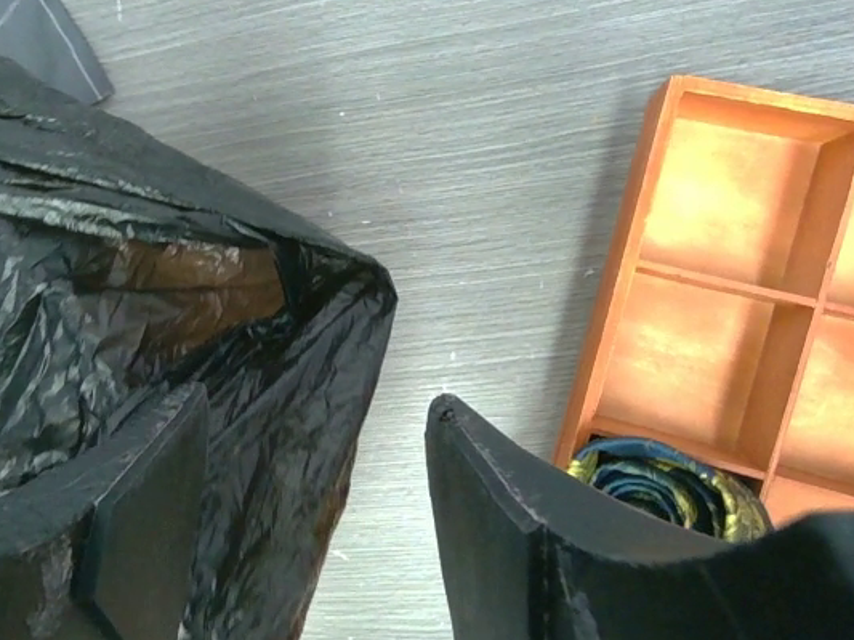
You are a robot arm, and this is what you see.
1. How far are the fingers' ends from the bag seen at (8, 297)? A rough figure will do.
0.08 meters
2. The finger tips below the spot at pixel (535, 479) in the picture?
no
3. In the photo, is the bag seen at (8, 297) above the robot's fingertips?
yes
